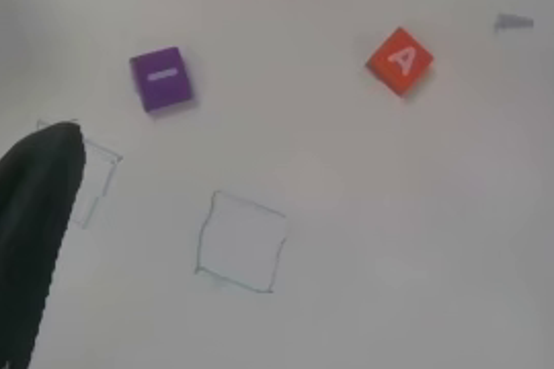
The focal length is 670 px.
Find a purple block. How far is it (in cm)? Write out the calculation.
Position in the image: (161, 72)
Endpoints: (153, 51), (170, 106)
Span in the image = sqrt((170 - 153)^2 + (106 - 51)^2) = 58 px
Real span ≈ 3.4 cm
Depth = focal length * real span / span in the image = 670 * 3.4 / 58 = 39.3 cm
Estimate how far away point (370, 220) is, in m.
0.410
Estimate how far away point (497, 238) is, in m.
0.421
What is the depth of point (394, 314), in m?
0.402
